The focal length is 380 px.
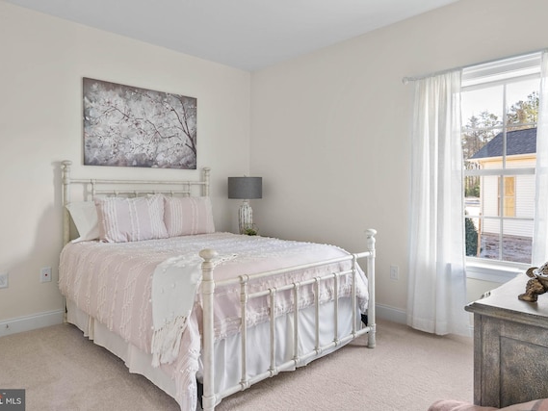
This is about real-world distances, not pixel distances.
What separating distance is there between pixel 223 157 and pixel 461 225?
2638 millimetres

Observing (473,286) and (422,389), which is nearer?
(422,389)

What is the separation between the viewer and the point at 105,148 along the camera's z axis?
344 centimetres

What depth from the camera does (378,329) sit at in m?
3.10

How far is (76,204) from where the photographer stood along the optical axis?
317 centimetres

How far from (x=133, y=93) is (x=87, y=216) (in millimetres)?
1272

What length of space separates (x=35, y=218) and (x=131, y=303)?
158 centimetres

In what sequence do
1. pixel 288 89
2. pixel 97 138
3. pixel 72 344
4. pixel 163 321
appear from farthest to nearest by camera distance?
pixel 288 89
pixel 97 138
pixel 72 344
pixel 163 321

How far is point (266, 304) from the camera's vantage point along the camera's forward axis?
2148mm

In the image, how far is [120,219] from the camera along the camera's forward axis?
312 cm

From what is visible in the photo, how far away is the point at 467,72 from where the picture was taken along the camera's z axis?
2.89 metres

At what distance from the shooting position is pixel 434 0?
113 inches

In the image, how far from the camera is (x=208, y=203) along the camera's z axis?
12.7 feet

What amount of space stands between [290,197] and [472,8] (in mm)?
2329

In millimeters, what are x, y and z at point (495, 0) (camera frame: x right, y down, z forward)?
(1586, -1470, 2721)

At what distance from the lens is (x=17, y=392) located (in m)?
2.08

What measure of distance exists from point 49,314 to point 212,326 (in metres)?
2.14

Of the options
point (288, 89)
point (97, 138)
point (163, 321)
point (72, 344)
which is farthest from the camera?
point (288, 89)

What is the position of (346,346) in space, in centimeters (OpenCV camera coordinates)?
(52, 103, 274)

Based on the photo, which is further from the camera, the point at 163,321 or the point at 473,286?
the point at 473,286

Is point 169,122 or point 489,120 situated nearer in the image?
point 489,120

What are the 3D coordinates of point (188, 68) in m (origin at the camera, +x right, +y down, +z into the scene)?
(-0.93, -1.48, 4.04)

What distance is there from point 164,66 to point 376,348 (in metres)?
3.28
